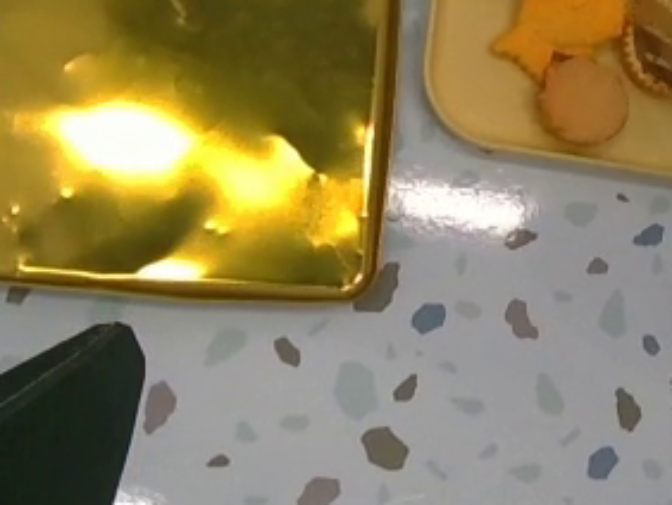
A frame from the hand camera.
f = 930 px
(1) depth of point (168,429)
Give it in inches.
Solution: 15.4 inches
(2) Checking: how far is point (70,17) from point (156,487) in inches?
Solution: 7.7 inches
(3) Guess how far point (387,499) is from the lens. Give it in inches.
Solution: 15.6 inches
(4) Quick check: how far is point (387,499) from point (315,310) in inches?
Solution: 3.3 inches
